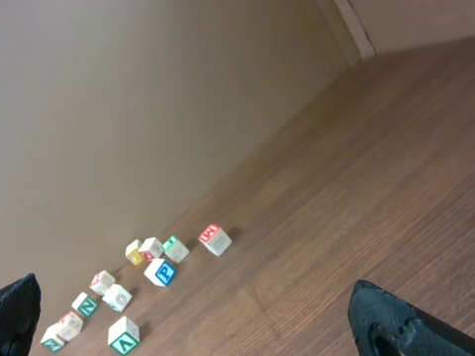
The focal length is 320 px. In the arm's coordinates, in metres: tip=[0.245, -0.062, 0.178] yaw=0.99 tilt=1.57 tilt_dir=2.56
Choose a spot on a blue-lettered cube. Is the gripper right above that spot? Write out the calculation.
Blue-lettered cube: pixel (161, 271)
Spot straight below the gripper: below the image
Offset right in the image ≈ -0.199 m
Offset up in the image ≈ 0.310 m
Image right, in the arm's axes = (cos(yaw), sin(yaw)) = (cos(0.99), sin(0.99)) = (0.549, 0.836)
Image up, in the arm's axes = (-sin(yaw), cos(yaw)) = (-0.836, 0.549)
Move = offset right × image right + offset up × image up = -0.199 × (0.549, 0.836) + 0.310 × (-0.836, 0.549) = (-0.368, 0.004) m
Target = tip + move = (0.245, -0.062) + (-0.368, 0.004) = (-0.123, -0.058) m
Distance to move = √((-0.368)² + 0.004²) = 0.368 m
Lined up (within 0.02 m)? 0.368 ≥ 0.02, so no
